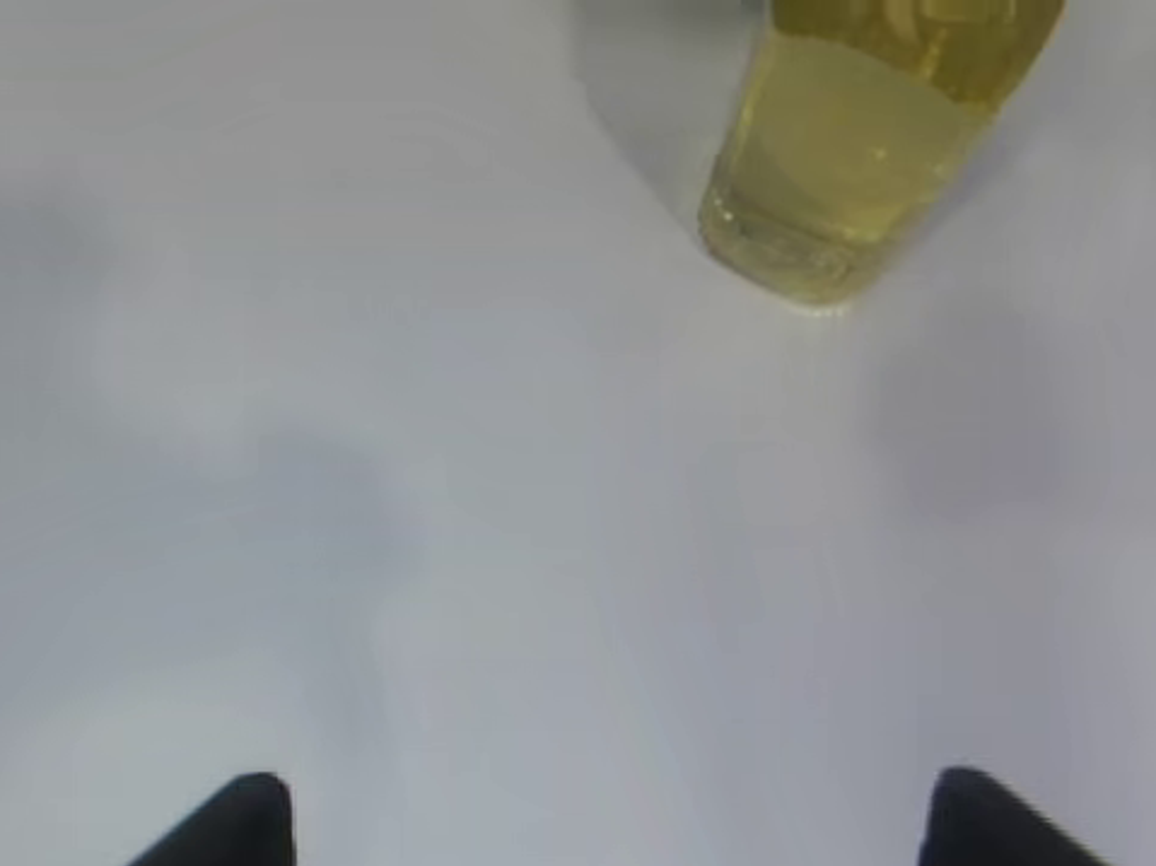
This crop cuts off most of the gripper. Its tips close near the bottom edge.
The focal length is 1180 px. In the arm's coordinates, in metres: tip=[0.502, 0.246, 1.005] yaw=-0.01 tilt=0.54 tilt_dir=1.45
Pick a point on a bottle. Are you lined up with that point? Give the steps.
Bottle: pixel (872, 95)
Going straight down, the gripper lands at: (541, 775)
Gap right in the picture ≈ 0.070 m
Gap up in the picture ≈ 0.159 m
Picture right, in the arm's axes = (cos(yaw), sin(yaw)) = (cos(-0.01), sin(-0.01)) = (1.000, -0.010)
Picture up, in the arm's axes = (-sin(yaw), cos(yaw)) = (0.010, 1.000)
Move = gap right × picture right + gap up × picture up = 0.070 × (1.000, -0.010) + 0.159 × (0.010, 1.000) = (0.072, 0.158) m
Target = tip + move = (0.502, 0.246) + (0.072, 0.158) = (0.574, 0.404) m
Length of the move = √(0.072² + 0.158²) = 0.174 m
Lined up (within 0.02 m)? 0.174 ≥ 0.02, so no
